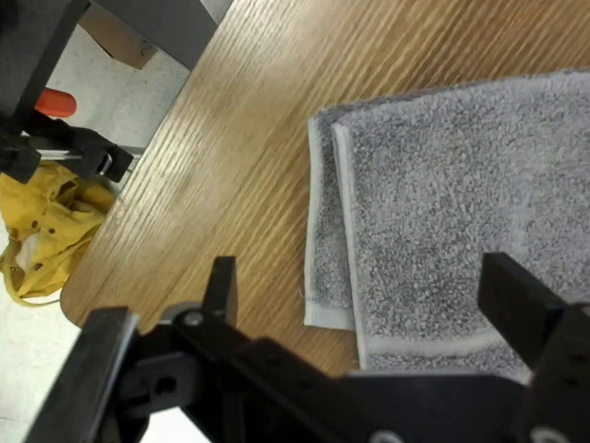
Depth reading at the surface at (475,273)? (Unit: cm) Roughly is fine. Digits only.
26
What is the distance between the camera and the surface at (271,385)? (Unit: cm) Roughly is fine. Digits only.
8
ok so the surface at (299,21) and the surface at (88,341), which one is further away from the camera in this shot
surface at (299,21)
Could you estimate how far the surface at (443,120) is from the camera? (Unit: cm) Roughly is fine. Digits only.
24
does the surface at (265,127) exceed 40cm in distance from the camera
Reply YES or NO.
NO
If you stretched a string from the surface at (178,180) straight to the surface at (475,273), how long would it be? (Unit: cm) Roughly is fine. Digits only.
18
